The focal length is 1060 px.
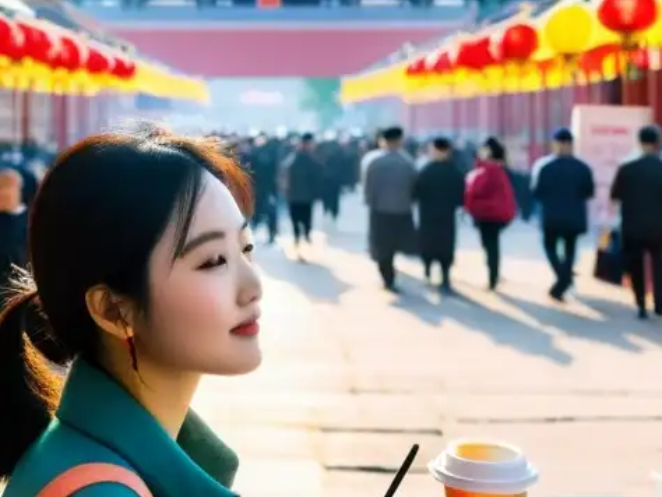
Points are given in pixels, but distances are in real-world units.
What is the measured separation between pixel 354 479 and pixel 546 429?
1.17m

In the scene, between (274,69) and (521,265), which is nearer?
(521,265)

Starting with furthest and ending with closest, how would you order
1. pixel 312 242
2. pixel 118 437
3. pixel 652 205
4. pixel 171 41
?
pixel 171 41, pixel 312 242, pixel 652 205, pixel 118 437

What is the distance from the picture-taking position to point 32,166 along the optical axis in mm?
13529

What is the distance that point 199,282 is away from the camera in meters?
1.11

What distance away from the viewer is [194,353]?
1.12m

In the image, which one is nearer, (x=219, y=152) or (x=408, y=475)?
(x=219, y=152)

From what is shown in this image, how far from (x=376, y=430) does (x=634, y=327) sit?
326cm

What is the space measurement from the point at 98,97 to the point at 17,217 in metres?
21.8

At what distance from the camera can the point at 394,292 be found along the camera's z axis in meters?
9.29

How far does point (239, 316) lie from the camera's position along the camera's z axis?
113 centimetres

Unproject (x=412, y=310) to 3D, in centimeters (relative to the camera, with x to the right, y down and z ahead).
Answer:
(61, 46, 839)

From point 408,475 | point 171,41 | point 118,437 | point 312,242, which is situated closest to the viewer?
point 118,437

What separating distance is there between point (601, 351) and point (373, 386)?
1.73m

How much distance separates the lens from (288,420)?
529cm

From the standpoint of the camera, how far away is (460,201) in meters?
9.15

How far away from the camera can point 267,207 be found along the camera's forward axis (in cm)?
1313

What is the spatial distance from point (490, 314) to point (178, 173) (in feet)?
23.8

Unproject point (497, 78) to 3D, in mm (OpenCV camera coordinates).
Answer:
(2093, -2159, 13644)

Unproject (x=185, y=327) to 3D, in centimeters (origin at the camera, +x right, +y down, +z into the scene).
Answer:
(-15, 8, 111)

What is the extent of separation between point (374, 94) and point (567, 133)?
11533 mm

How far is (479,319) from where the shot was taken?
8.04 meters

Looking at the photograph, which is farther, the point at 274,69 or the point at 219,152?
the point at 274,69
